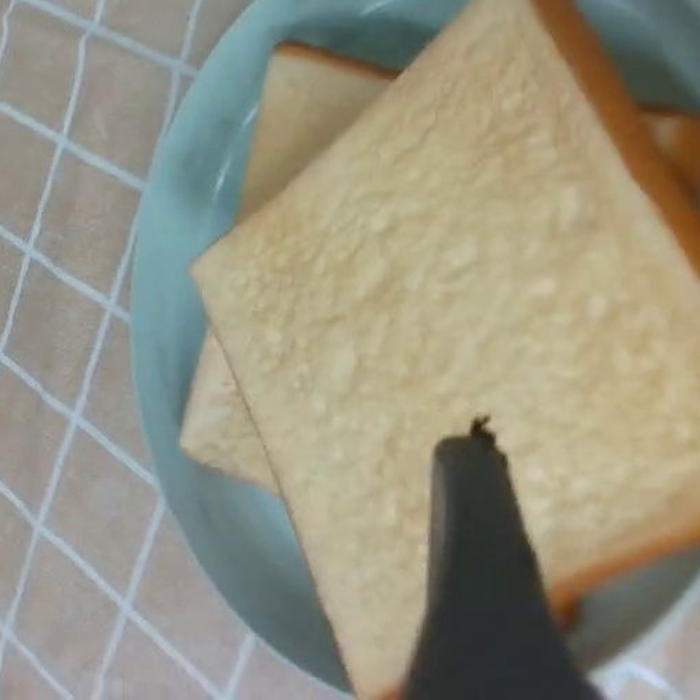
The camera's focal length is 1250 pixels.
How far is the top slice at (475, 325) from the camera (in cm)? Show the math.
Actual size ≈ 11.0 cm
Endpoints: (367, 108), (602, 578)
Size in pixels = √((602 - 367)² + (578 - 108)²) = 525 px
Depth = focal length × actual size / size in pixels = 1250 × 11.0 / 525 = 26.2 cm
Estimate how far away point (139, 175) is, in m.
0.403
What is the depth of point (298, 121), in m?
0.323
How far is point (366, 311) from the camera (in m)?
0.280
